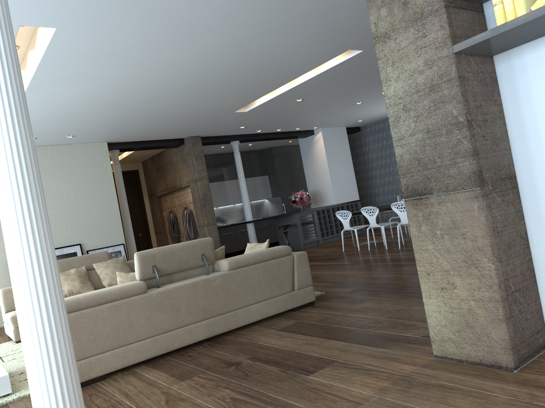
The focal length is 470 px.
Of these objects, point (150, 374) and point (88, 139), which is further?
point (88, 139)

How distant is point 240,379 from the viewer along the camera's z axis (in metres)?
3.21

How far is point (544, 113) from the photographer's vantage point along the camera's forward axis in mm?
2595

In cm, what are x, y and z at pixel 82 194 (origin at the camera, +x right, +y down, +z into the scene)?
(-354, -18, 879)

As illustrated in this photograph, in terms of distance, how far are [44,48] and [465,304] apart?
429 cm

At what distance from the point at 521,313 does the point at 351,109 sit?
8.49m

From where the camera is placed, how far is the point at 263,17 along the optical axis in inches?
185

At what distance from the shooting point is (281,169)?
1444cm

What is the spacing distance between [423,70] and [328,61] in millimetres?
4091

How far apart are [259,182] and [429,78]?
1182cm

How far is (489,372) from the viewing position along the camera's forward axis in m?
2.57

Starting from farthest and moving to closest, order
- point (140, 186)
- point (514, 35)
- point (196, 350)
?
1. point (140, 186)
2. point (196, 350)
3. point (514, 35)

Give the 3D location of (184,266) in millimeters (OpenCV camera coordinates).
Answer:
(-835, 598, 4474)

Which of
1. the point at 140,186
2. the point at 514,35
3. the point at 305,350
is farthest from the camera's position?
the point at 140,186

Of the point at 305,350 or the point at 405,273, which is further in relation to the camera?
the point at 405,273

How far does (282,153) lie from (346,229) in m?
5.66

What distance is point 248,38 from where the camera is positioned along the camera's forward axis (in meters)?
5.18

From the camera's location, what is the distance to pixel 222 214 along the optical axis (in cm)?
1397

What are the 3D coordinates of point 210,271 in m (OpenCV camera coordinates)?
(-0.62, 0.68, 4.70)

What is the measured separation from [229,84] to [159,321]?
3904 mm

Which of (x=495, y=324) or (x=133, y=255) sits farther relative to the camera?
(x=133, y=255)

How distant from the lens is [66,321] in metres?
1.91

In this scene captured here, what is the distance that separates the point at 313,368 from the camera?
3138 millimetres
